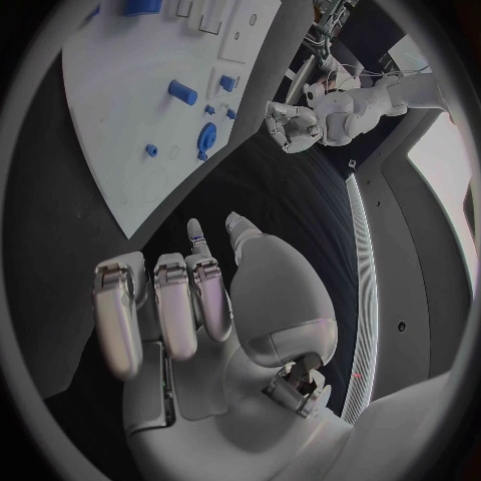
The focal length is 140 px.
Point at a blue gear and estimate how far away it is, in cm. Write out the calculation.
Position in the image: (207, 135)
Edge pixels: (199, 158), (213, 123)
Apparent size = √((213 − 199)² + (158 − 123)²) = 38 px
True size ≈ 7.5 cm
Distance from the camera = focal length × true size / apparent size = 140 × 7.5 / 38 = 27.6 cm
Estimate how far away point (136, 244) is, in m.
0.263
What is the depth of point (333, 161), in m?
2.536
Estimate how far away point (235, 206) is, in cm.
76.5
